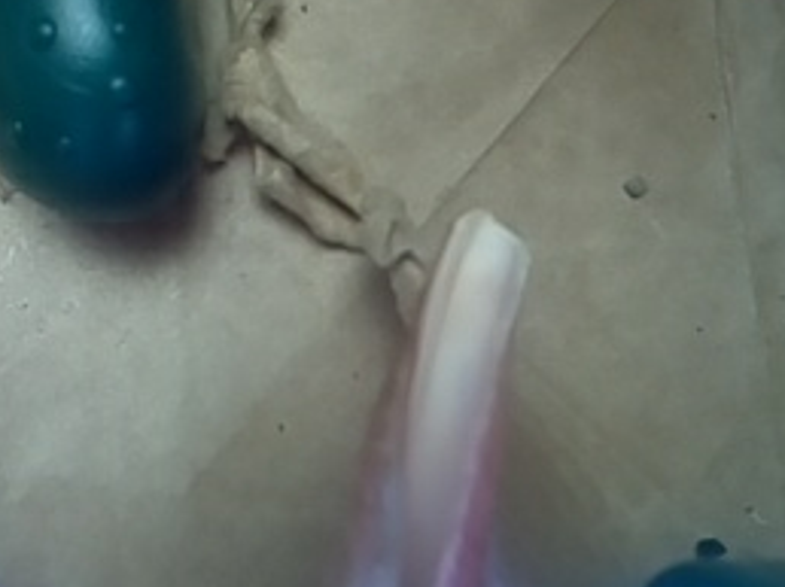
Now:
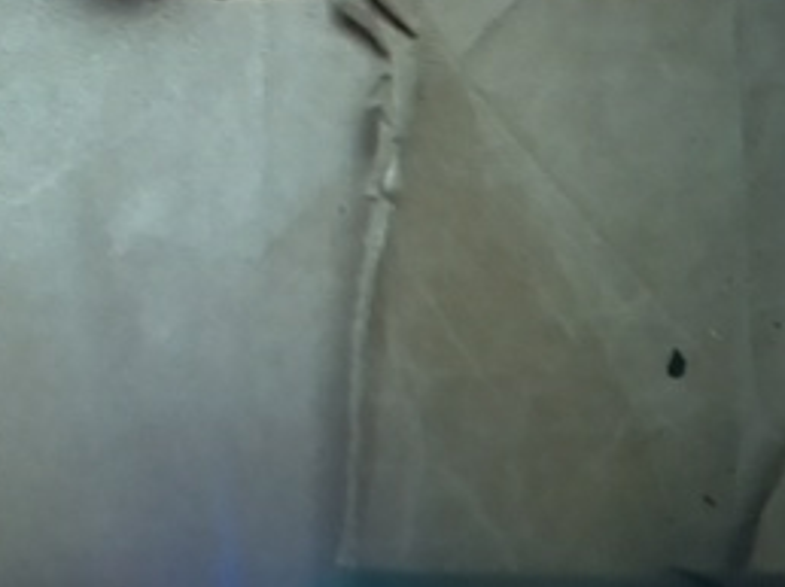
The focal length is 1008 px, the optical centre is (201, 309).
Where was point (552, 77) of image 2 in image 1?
[522, 252]
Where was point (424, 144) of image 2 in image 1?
[381, 347]
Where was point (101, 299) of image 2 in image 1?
out of view
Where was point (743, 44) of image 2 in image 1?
[747, 194]
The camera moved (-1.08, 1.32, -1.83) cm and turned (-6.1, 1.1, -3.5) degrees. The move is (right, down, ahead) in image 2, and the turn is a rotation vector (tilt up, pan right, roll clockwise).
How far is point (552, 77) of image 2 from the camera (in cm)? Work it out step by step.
Same point in image 1: (522, 252)
Lens distortion: small
Without the rotation = (522, 252) rotated by (6.1, -1.1, 3.5) degrees = (510, 163)
Disparity in y = 163 - 77 = 86 px
Pixels from centre = 163 - 309 = -146 px
Depth = (focal length * move down - pixels from centre * move ahead) / disparity = (1008 * 1.32 - (-146) * (-1.83)) / 86 = (1330.56 - 267.18) / 86 = 1063.38 / 86 = 12.4 cm
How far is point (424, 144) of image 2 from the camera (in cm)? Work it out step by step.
Same point in image 1: (381, 347)
Lens distortion: small
Without the rotation = (381, 347) rotated by (6.1, -1.1, 3.5) degrees = (362, 250)
Disparity in y = 250 - 144 = 106 px
Pixels from centre = 250 - 309 = -59 px
Depth = (focal length * move down - pixels from centre * move ahead) / disparity = (1008 * 1.32 - (-59) * (-1.83)) / 106 = (1330.56 - 107.97) / 106 = 1222.59 / 106 = 11.5 cm
